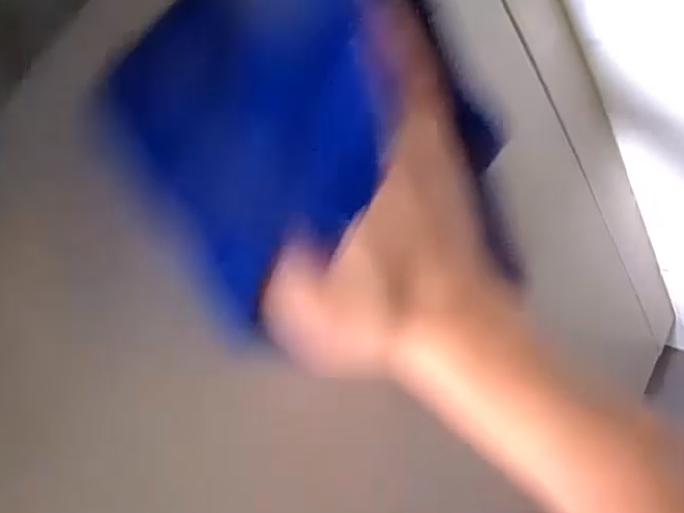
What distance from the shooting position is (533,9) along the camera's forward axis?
1.111 ft

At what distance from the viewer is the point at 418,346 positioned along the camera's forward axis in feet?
0.837

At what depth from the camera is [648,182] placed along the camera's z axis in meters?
0.463

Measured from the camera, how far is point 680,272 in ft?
1.808

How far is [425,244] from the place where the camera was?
0.253 m

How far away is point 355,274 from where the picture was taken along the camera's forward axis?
0.238 metres

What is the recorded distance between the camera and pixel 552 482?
0.249m

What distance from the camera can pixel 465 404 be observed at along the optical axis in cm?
25.3
